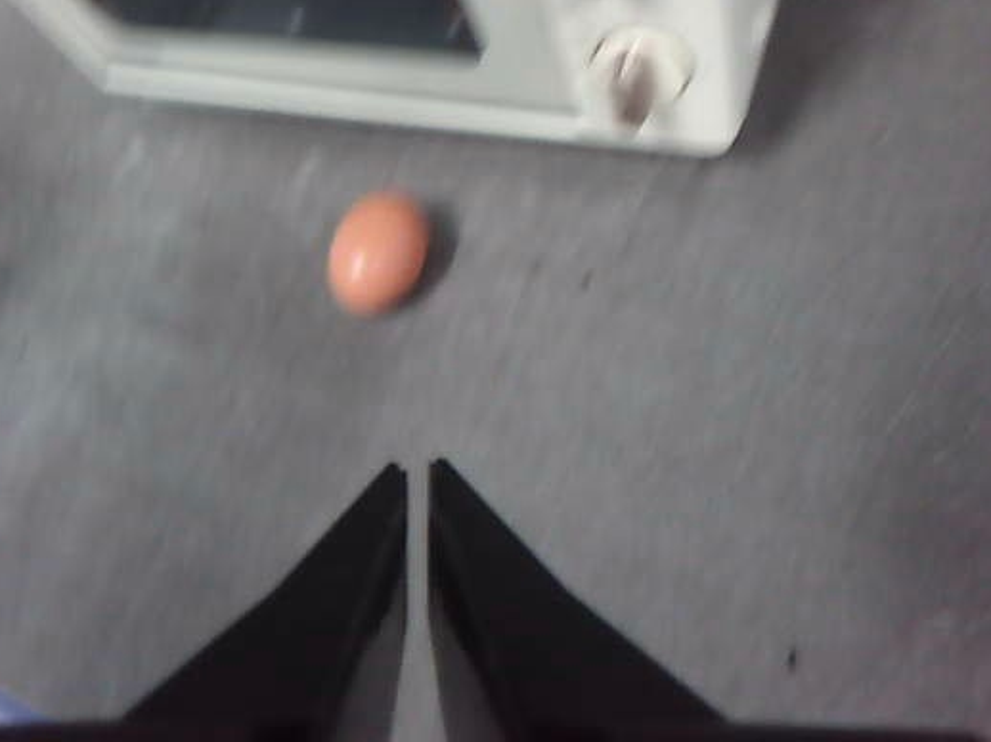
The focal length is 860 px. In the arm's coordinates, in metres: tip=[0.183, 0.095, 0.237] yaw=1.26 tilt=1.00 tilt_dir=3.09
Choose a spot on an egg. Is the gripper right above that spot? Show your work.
Egg: pixel (377, 251)
Spot straight below the gripper: (643, 698)
Gap right in the picture ~ -0.084 m
Gap up in the picture ~ 0.175 m
Picture right, in the arm's axes = (cos(yaw), sin(yaw)) = (cos(1.26), sin(1.26)) = (0.306, 0.952)
Picture up, in the arm's axes = (-sin(yaw), cos(yaw)) = (-0.952, 0.306)
Move = gap right * picture right + gap up * picture up = -0.084 * (0.306, 0.952) + 0.175 * (-0.952, 0.306) = (-0.192, -0.026) m
New position = tip + move = (0.183, 0.095) + (-0.192, -0.026) = (-0.009, 0.069) m
Length of the move = sqrt((-0.192)**2 + (-0.026)**2) = 0.194 m
Lined up (within 0.02 m)? 0.194 >= 0.02, so no
